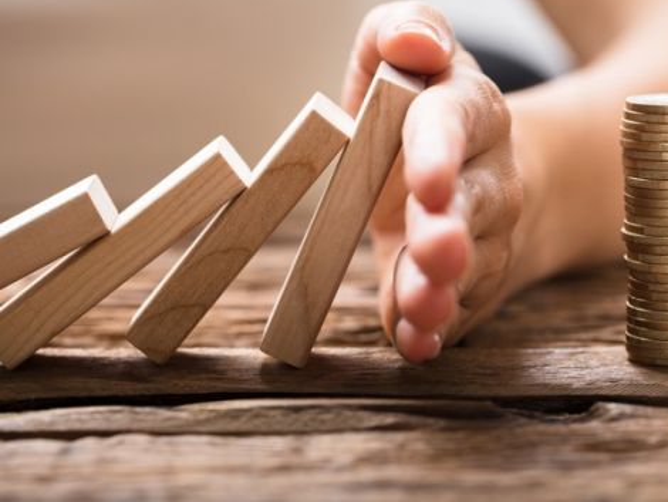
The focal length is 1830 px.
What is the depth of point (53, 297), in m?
0.445
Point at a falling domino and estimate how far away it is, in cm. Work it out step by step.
Location: (340, 218)
Edge pixels: (280, 357), (400, 73)
Span in the image = √((400 - 280)² + (357 - 73)²) = 308 px
Actual span ≈ 7.4 cm
Distance = focal length × actual span / span in the image = 1830 × 7.4 / 308 = 44.0 cm
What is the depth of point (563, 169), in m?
0.566
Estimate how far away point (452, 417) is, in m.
0.420
